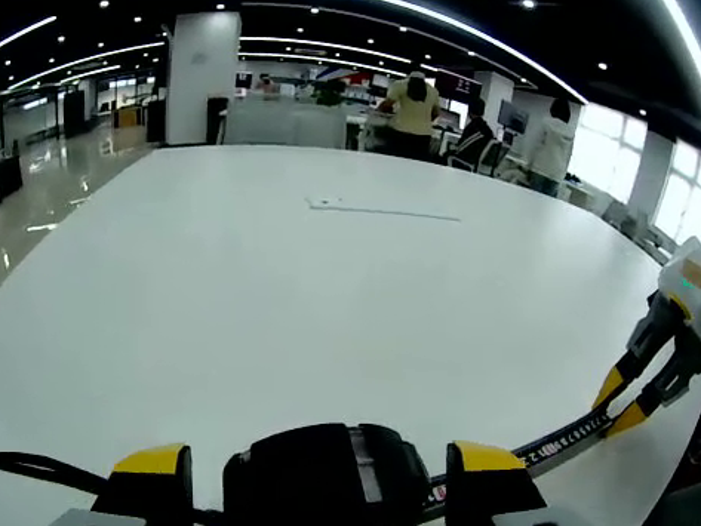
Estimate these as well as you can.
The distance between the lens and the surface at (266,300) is 11 inches.
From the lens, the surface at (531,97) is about 221 inches away.
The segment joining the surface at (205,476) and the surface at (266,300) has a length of 7 inches.
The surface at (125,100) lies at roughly 164 inches from the camera.
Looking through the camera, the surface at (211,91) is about 166 inches away.
